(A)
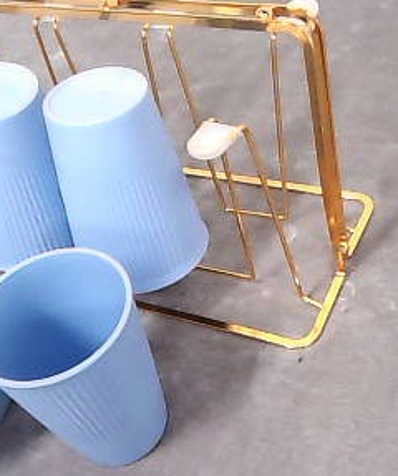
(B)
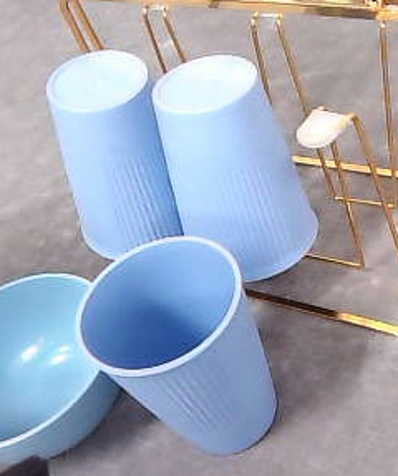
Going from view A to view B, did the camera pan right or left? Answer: Left
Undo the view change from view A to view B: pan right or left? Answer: Right
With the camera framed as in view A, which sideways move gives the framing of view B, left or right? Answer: Left
